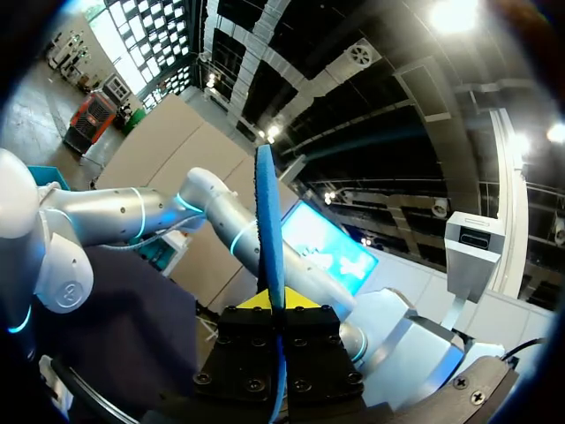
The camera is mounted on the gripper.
- how far away is pixel (x=285, y=132) from pixel (x=434, y=248)
(in m) Just the number.
= 7.91
- how far away is pixel (x=265, y=70) from pixel (x=199, y=248)
(in m) Just the number.
= 6.39
- how far away is pixel (x=167, y=134) from pixel (x=414, y=197)
(in m) Just the number.
= 6.78
- I wonder if pixel (x=414, y=197) is further away from the camera than pixel (x=404, y=352).
= Yep.
- What depth would a depth sensor at the camera report for pixel (x=434, y=248) in m? Just the number.
= 5.58
